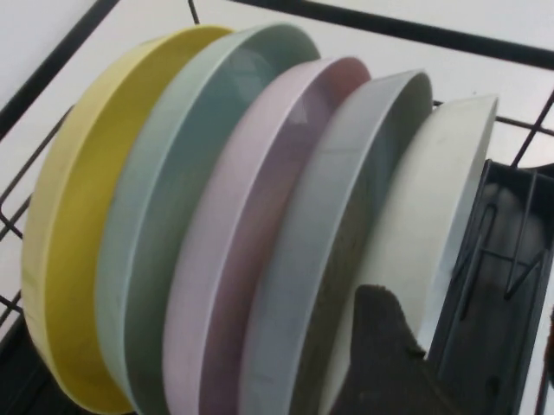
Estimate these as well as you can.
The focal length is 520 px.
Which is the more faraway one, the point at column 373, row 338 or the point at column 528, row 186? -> the point at column 528, row 186
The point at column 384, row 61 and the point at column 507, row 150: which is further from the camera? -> the point at column 384, row 61
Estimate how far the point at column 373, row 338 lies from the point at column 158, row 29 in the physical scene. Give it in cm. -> 49.4cm
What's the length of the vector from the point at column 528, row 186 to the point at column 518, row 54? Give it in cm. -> 12.9cm
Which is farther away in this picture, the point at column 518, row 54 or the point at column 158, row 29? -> the point at column 158, row 29
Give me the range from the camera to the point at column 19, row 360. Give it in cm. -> 34.8cm
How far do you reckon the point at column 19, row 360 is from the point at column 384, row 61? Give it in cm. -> 35.6cm
